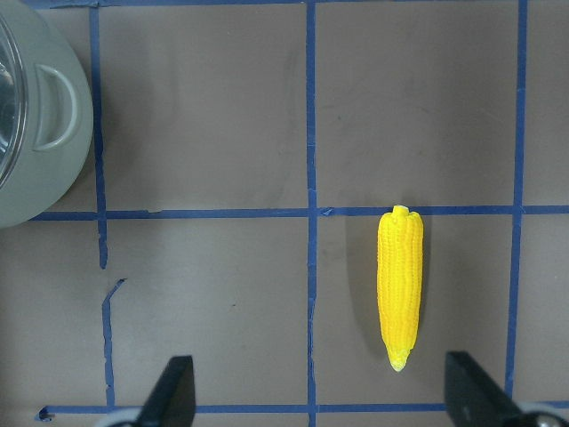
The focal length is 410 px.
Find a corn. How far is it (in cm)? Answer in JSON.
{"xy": [400, 231], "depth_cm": 43.1}
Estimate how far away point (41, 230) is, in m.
0.481
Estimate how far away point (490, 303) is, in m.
0.485
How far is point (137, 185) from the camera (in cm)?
47.5
